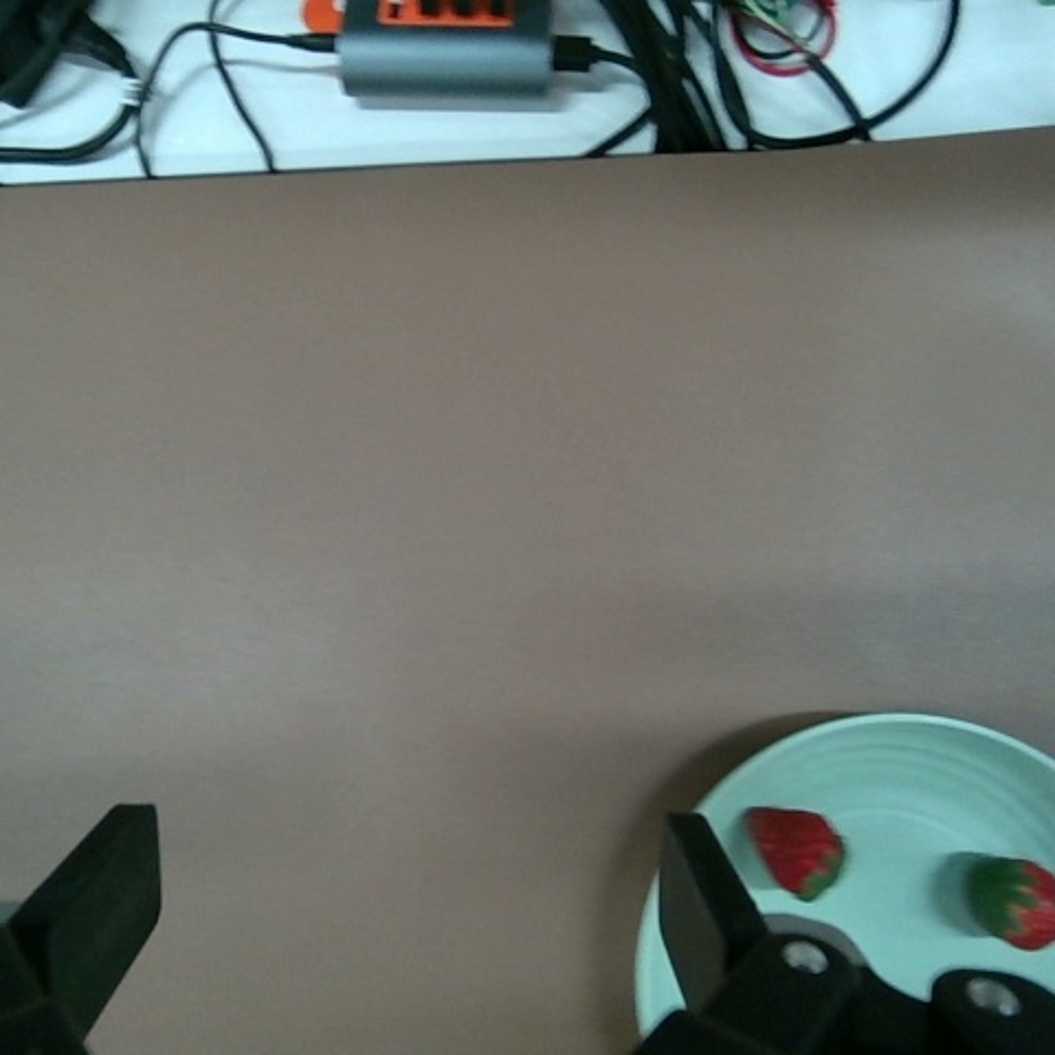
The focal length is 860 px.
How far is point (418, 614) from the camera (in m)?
0.357
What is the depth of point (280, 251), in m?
0.379
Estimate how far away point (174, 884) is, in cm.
34.9
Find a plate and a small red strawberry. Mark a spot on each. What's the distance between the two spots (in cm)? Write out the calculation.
Plate: pixel (924, 792), depth ≈ 33.6 cm
Small red strawberry: pixel (796, 840), depth ≈ 31.3 cm
Offset in the image plane ≈ 6.1 cm
Depth offset = 33.6 − 31.3 = 2.3 cm
Straight-line distance = √(offset in the image plane² + depth offset²) = √(6.1² + 2.3²) = 6.5 cm
